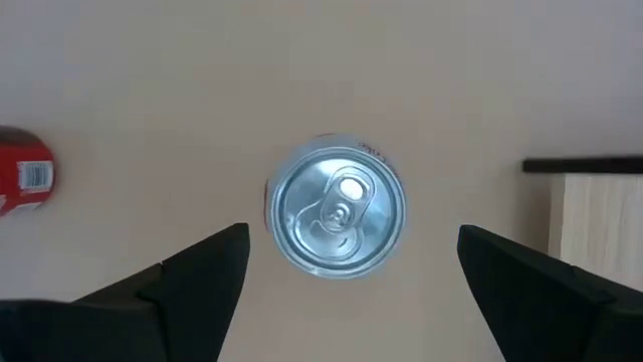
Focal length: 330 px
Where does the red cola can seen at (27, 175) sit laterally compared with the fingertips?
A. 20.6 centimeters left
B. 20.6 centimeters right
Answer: A.
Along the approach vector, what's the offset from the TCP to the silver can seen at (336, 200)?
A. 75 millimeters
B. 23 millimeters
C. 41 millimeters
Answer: B.
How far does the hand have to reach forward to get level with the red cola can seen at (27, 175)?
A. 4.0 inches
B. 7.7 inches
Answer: A.
